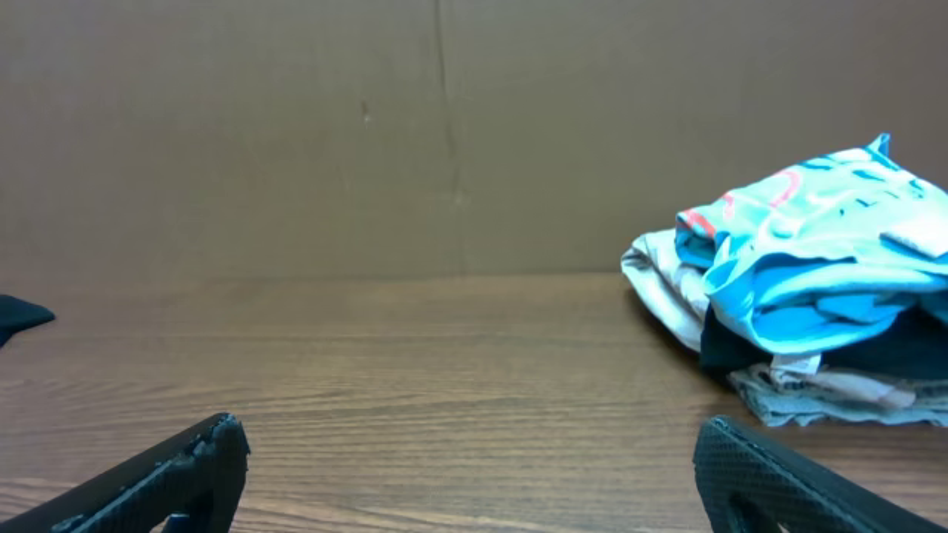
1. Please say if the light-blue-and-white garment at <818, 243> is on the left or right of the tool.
Right.
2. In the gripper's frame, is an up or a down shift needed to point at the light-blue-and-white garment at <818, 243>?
Down.
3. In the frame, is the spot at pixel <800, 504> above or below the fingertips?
Below.
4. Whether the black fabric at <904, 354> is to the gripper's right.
Yes.
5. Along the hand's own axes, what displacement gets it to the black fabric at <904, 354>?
Right: 265 mm / down: 100 mm / forward: 172 mm.
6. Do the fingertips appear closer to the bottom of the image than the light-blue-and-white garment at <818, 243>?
Yes.
